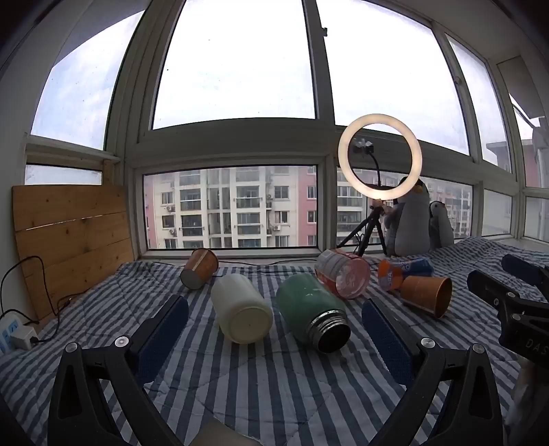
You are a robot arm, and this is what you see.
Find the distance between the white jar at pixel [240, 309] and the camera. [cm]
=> 24.1 cm
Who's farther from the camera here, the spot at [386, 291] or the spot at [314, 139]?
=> the spot at [314, 139]
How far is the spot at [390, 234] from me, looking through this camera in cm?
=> 66.0 cm
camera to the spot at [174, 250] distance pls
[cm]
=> 71.5 cm
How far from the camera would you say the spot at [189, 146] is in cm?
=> 59.7 cm
